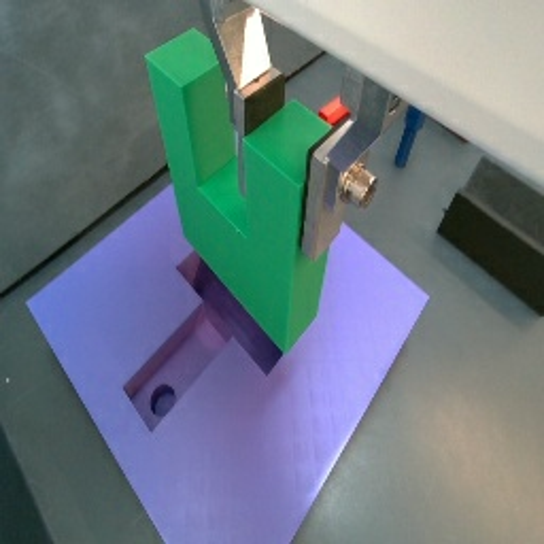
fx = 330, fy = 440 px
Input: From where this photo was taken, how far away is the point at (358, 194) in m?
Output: approximately 0.115 m
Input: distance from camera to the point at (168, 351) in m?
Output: approximately 0.261 m
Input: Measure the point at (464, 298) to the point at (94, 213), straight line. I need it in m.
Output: approximately 0.398 m
